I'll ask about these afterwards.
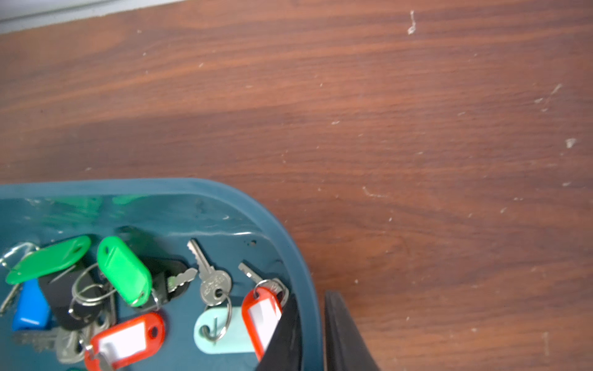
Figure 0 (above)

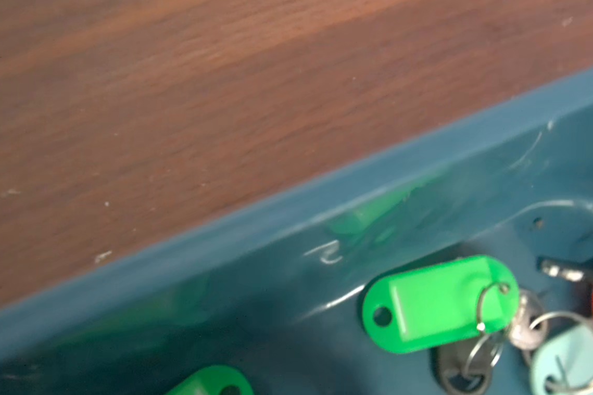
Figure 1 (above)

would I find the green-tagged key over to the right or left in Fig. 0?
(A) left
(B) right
(A)
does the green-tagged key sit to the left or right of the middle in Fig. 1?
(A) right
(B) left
(A)
